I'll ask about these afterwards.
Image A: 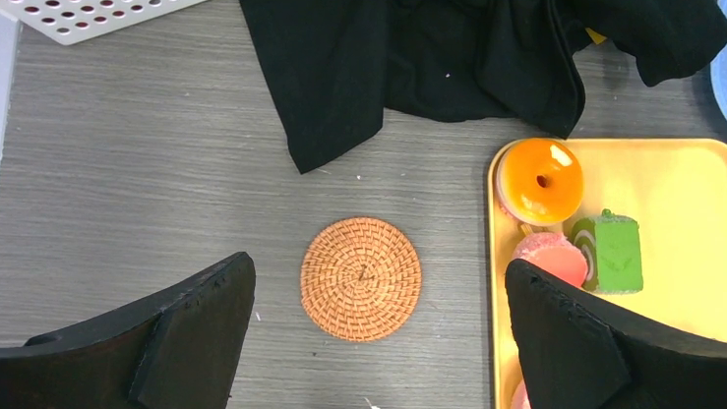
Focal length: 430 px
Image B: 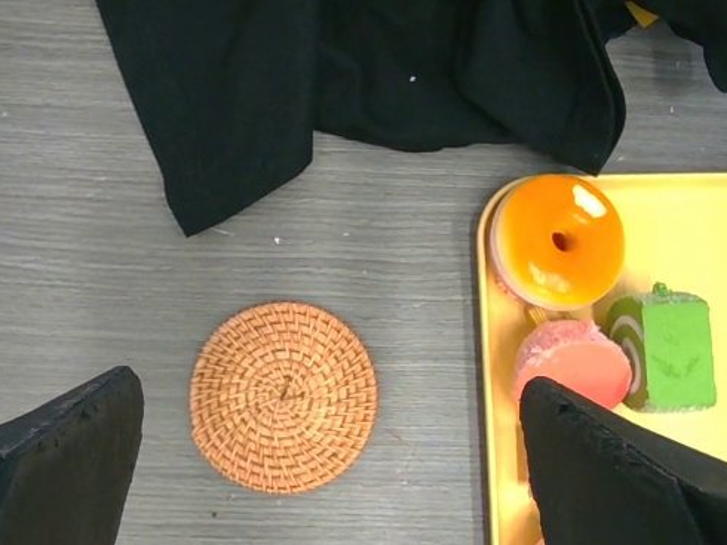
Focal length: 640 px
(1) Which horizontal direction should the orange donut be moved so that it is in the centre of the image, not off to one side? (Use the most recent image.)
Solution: left
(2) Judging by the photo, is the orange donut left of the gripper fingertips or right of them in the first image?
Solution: right
